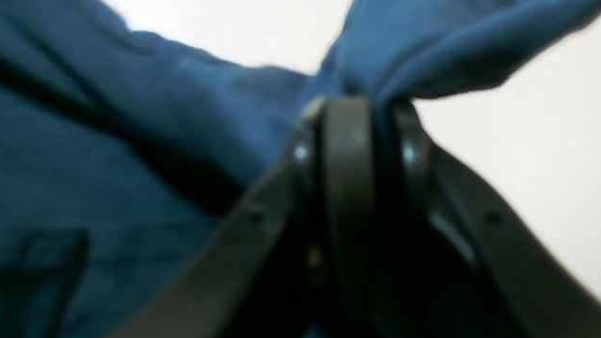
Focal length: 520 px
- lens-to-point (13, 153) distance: 197 mm
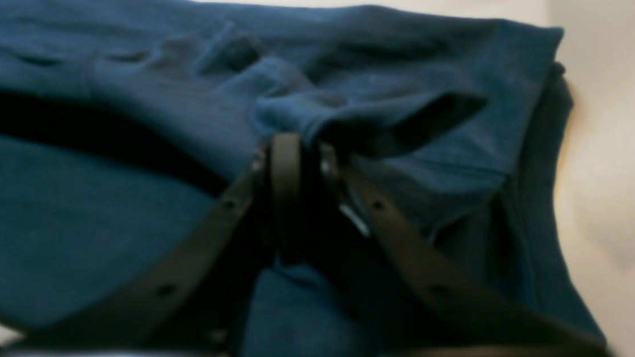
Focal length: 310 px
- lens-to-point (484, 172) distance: 155 mm
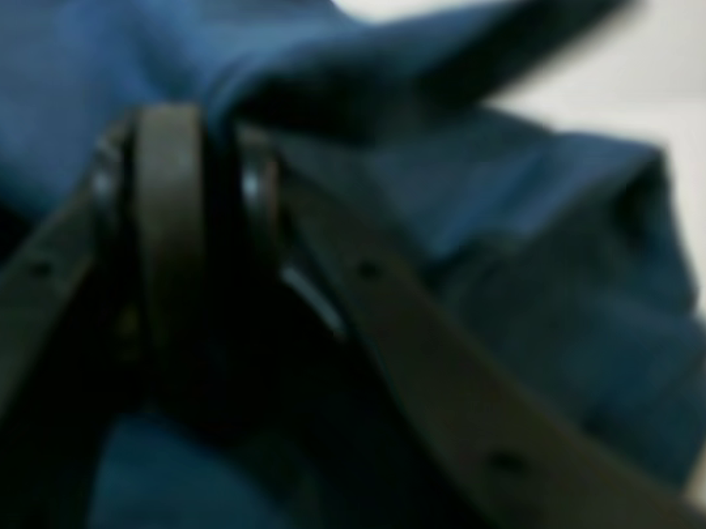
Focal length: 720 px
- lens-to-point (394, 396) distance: 67 mm
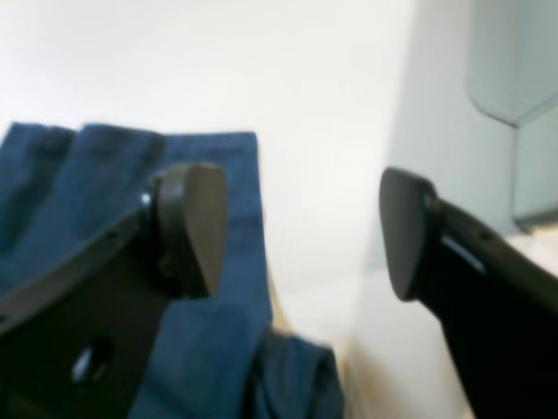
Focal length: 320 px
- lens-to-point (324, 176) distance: 239 mm
